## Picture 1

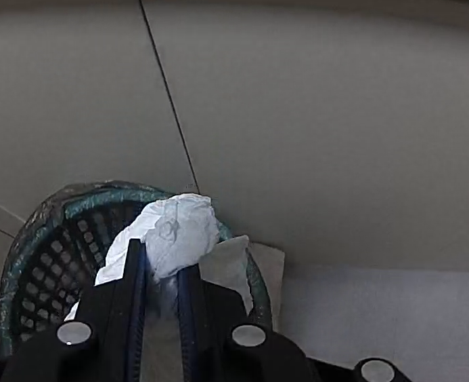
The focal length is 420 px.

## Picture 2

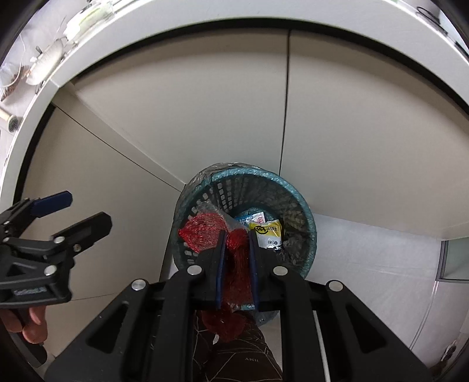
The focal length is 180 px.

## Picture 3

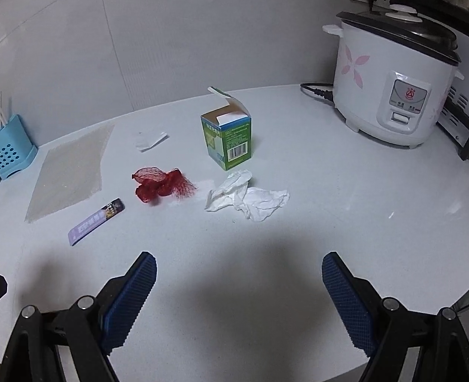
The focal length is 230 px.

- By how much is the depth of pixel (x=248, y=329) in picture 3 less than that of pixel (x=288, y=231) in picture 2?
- 10.3 in
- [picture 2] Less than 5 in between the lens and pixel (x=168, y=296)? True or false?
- True
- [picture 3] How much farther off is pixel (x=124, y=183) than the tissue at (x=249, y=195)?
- 2.0 in
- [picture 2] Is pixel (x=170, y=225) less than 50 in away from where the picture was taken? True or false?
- True
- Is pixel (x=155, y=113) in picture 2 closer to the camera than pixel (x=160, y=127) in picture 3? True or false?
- True
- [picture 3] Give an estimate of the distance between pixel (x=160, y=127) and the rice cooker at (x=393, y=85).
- 16.5 in
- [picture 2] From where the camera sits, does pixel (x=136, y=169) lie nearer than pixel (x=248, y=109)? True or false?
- False
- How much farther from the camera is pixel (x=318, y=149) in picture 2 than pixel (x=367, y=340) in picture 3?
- 8.1 in
